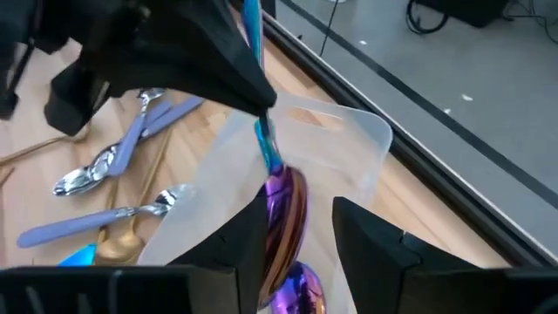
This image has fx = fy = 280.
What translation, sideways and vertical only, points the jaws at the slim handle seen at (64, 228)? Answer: Left by 21.0 centimeters / down by 9.7 centimeters.
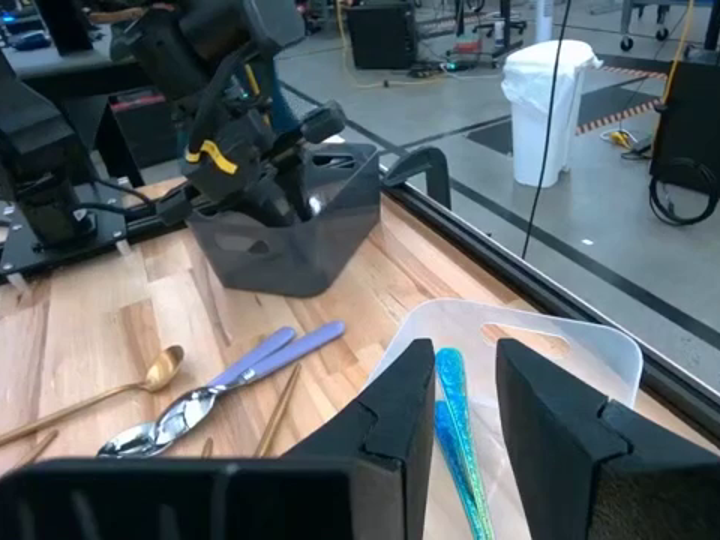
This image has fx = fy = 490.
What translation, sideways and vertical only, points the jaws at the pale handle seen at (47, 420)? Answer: Left by 29.9 centimeters / down by 17.8 centimeters.
